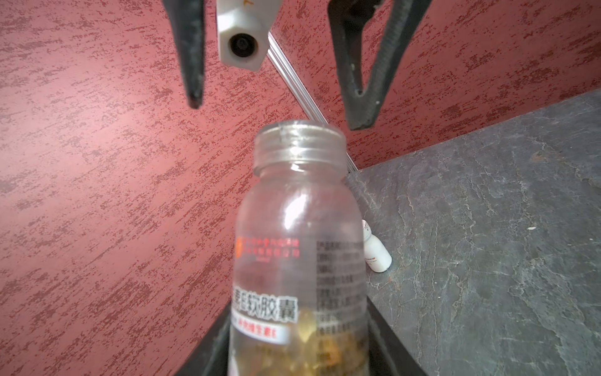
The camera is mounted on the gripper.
Query: Pixel (547,154) vs pixel (225,362), which is nearer the lens?
Result: Depth-wise, of pixel (547,154) and pixel (225,362), the nearer is pixel (225,362).
Query: Which one is closer up, pixel (362,288) or pixel (358,41)?
Result: Between pixel (362,288) and pixel (358,41), the one that comes first in depth is pixel (362,288).
Query: Tell me the distance between pixel (225,362) and pixel (187,39). A rough figure will do.
Result: distance from pixel (225,362) to pixel (187,39) is roughly 96 millimetres
Query: Can you tell how far pixel (187,39) is from the camera? A rough figure will do.
Result: Pixel (187,39) has a depth from the camera of 58 millimetres.
Query: Which one's nearer, pixel (273,185) or pixel (114,127)?
Result: Looking at pixel (273,185) and pixel (114,127), the camera sits closer to pixel (273,185).
